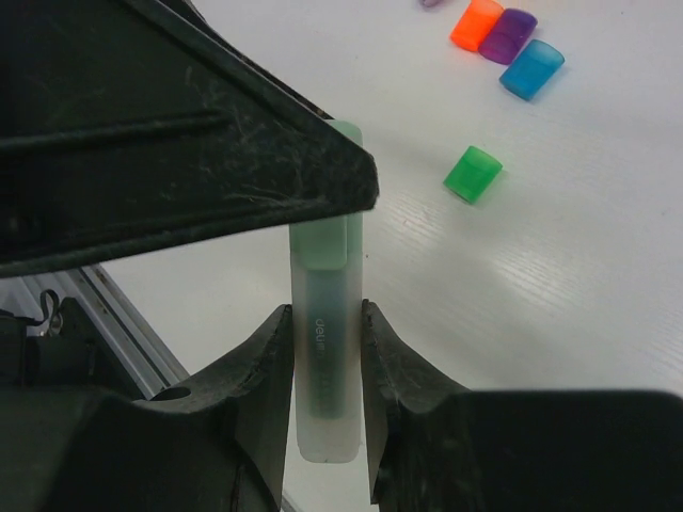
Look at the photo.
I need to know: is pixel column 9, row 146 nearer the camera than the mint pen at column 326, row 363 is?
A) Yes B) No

A

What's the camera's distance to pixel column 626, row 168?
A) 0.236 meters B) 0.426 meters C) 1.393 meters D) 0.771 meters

A

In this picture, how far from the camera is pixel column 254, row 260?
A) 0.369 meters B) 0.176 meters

A

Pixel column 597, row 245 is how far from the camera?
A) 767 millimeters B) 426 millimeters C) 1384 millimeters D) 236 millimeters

D

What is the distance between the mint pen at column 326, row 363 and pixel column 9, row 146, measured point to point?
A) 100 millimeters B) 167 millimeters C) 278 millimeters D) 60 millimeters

A

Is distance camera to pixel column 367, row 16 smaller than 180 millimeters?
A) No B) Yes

A

